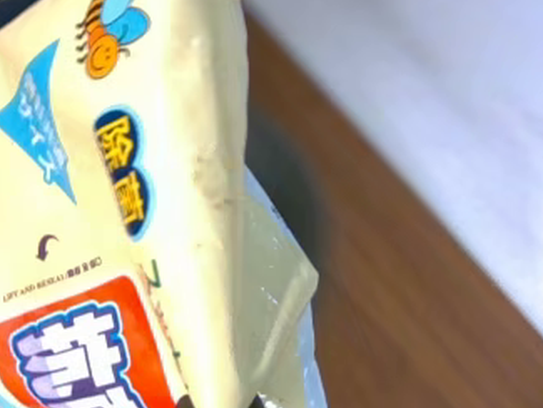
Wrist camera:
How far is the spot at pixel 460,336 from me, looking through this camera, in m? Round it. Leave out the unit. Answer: 0.61
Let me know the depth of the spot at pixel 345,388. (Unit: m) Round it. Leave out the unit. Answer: 0.55
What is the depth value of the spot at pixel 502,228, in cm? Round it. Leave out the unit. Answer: 61
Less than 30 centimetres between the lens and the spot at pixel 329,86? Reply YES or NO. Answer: NO
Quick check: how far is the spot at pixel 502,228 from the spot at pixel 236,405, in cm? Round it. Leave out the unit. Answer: 59
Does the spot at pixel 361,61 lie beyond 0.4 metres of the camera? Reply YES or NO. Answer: YES
